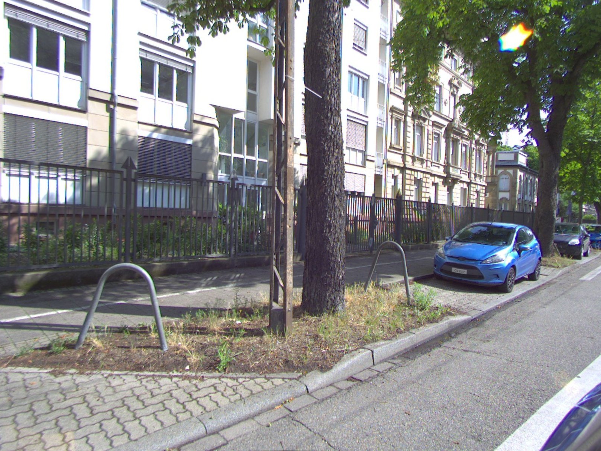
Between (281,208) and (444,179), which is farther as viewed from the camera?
(444,179)

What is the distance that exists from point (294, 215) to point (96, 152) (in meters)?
10.3

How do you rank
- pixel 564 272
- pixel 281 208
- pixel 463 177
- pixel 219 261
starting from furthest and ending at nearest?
pixel 463 177, pixel 564 272, pixel 219 261, pixel 281 208

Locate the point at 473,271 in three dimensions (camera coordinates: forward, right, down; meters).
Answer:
(8.28, 3.77, 0.97)

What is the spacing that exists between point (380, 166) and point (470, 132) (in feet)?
26.1

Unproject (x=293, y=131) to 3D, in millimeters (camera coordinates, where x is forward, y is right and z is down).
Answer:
(4095, -84, -992)

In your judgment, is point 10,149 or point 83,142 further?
point 83,142

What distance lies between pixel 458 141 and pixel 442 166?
141 inches

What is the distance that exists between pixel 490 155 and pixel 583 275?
32204mm

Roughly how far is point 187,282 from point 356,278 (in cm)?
357

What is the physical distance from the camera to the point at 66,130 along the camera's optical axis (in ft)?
37.2

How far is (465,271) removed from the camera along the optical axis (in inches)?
329

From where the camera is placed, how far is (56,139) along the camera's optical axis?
1112cm

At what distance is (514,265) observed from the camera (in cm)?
844

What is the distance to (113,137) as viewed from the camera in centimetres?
1215

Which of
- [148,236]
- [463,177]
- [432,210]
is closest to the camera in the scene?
[148,236]

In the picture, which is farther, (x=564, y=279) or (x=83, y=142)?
(x=83, y=142)

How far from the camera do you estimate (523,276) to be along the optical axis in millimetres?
8968

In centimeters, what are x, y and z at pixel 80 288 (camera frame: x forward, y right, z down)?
(613, -368, 101)

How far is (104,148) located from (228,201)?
6.13 metres

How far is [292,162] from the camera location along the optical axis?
13.5ft

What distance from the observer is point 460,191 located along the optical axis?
111 feet

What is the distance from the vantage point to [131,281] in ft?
22.6
